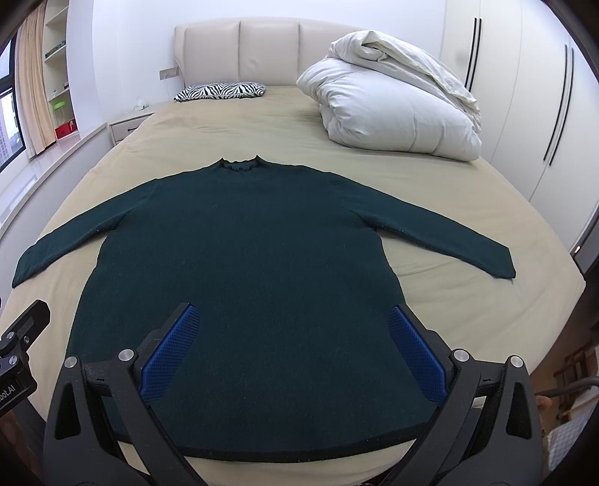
Question: Estimate the true distance between the surface at (443, 116) and the surface at (422, 132). Report lengths in cm.
Answer: 11.8cm

Question: Depth of the surface at (324, 247) from the viewer? Report lengths in cm.
Answer: 35.1cm

Question: I need the actual distance from the surface at (324, 247) to the surface at (354, 339), not the on-screen one. Report lengths in cm.
Answer: 15.0cm

Question: Could you estimate how far the surface at (422, 132) is from the camera? Report lengths in cm.
Answer: 66.1cm

